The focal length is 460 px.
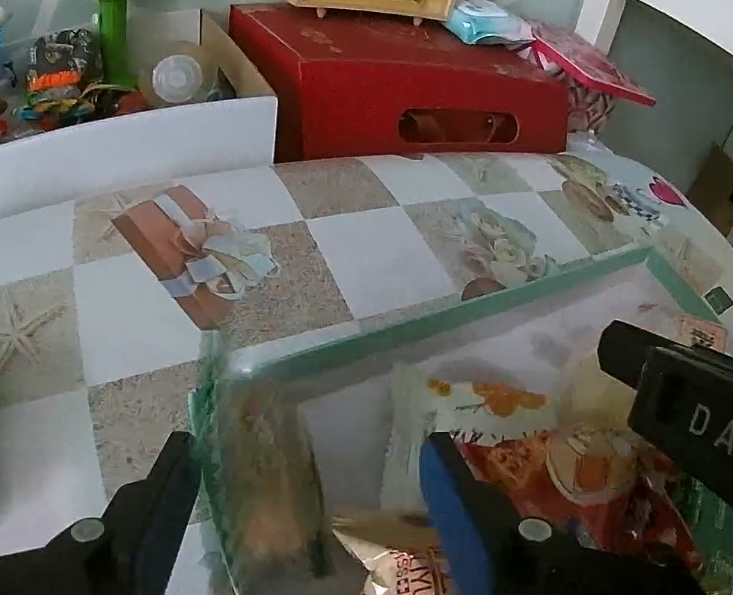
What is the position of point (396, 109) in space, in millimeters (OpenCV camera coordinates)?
(29, -162, 374)

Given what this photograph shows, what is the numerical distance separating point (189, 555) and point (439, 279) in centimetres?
17.5

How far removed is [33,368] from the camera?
15.5cm

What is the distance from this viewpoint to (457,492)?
8.8 cm

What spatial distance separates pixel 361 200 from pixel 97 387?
0.572 ft

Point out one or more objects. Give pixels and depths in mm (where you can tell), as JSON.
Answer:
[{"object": "green-rimmed tray", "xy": [458, 312], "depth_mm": 194}, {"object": "green-edged biscuit pack", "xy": [260, 483]}, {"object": "red box", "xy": [399, 87], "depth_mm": 367}]

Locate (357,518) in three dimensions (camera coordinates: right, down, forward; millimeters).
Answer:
(-1, 67, 129)

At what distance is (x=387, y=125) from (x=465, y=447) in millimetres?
302

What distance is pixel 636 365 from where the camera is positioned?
0.13m

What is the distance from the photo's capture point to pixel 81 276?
0.612ft

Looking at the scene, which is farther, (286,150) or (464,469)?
(286,150)

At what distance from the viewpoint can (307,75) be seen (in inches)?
12.77

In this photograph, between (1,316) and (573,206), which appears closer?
(1,316)

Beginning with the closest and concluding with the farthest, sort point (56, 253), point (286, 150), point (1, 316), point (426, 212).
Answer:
point (1, 316) → point (56, 253) → point (426, 212) → point (286, 150)

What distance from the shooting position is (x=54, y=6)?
35.5 centimetres

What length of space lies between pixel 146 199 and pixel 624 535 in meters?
0.27

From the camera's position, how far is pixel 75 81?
1.136ft

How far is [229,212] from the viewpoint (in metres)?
0.23
